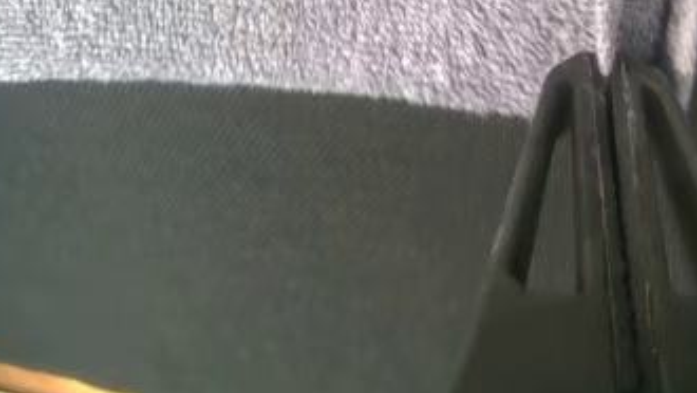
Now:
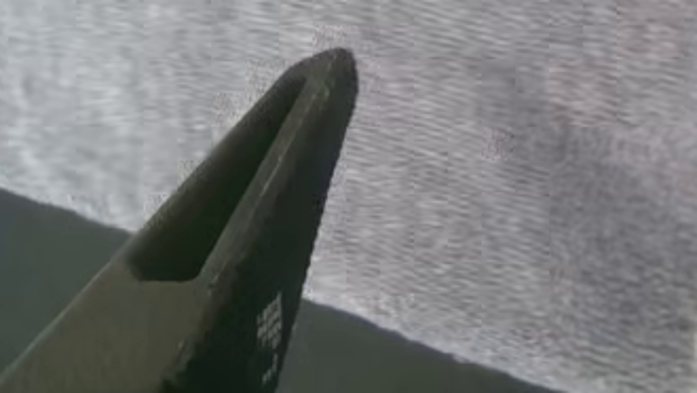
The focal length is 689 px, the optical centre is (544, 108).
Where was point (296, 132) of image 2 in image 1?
on the gripper
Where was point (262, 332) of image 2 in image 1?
on the gripper
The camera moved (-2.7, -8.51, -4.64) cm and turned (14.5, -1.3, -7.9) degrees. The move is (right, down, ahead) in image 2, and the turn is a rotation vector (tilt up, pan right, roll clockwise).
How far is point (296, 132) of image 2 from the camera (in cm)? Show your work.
In image 1: it moves with the camera, so can't triangulate
Depth ≈ 10.2 cm
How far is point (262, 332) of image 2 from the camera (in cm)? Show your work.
In image 1: it moves with the camera, so can't triangulate
Depth ≈ 8.7 cm
